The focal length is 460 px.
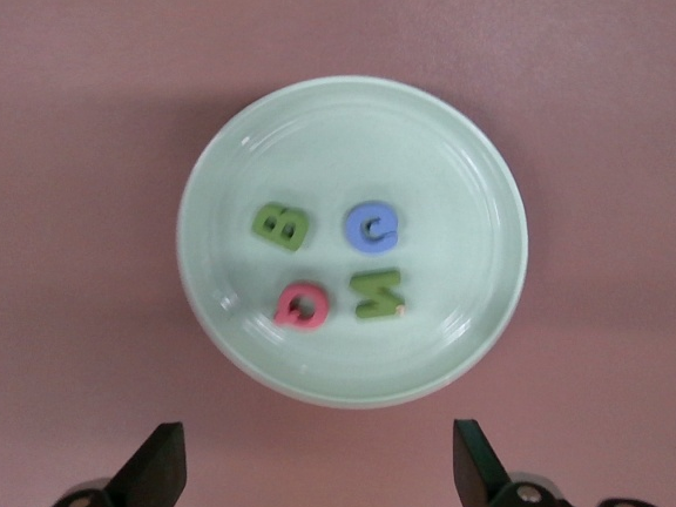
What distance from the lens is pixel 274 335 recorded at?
0.976ft

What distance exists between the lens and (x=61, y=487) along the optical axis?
380 millimetres

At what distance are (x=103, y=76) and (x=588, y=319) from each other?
1.071 ft

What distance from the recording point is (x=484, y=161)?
23.9 cm

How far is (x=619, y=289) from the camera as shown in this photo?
273mm

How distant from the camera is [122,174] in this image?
0.282m

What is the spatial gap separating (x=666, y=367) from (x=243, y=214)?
28.9 centimetres

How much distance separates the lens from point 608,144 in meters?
0.246

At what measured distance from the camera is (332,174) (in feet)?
0.869

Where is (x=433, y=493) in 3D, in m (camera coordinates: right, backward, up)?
(0.074, -0.342, -0.185)

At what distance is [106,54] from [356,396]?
0.826 feet

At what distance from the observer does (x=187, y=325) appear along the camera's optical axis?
0.314 metres

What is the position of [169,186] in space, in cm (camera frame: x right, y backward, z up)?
(-10.3, -28.1, 4.1)

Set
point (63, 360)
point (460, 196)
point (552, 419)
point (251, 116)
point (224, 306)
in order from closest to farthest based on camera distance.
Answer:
1. point (251, 116)
2. point (460, 196)
3. point (224, 306)
4. point (552, 419)
5. point (63, 360)

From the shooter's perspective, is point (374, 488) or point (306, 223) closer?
point (306, 223)

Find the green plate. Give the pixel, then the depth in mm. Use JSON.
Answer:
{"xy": [488, 190], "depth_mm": 249}

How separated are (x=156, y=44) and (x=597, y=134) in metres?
0.248

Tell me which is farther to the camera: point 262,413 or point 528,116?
point 262,413
